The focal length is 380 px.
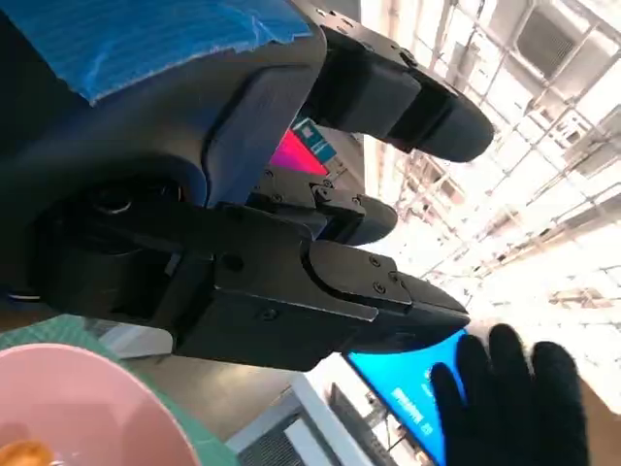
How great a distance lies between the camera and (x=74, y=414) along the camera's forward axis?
0.292 metres

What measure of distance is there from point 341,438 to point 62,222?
3.450 ft

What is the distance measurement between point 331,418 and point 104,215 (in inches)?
40.69

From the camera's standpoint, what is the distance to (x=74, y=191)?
0.186 feet

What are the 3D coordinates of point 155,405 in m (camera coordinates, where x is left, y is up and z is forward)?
(0.122, -0.135, 0.300)

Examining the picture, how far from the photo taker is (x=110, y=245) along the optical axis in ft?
0.190

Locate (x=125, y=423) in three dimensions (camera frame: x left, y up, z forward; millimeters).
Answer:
(149, -152, 305)

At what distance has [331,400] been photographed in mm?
1032

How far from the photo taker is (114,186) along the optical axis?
0.198 feet

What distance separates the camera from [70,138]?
51 mm

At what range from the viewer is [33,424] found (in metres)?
0.274

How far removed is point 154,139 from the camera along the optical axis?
0.194 ft

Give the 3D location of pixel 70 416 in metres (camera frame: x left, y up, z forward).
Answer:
(0.185, -0.141, 0.292)

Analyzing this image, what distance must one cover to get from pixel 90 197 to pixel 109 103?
15mm

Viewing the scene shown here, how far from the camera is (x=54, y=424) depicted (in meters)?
0.287
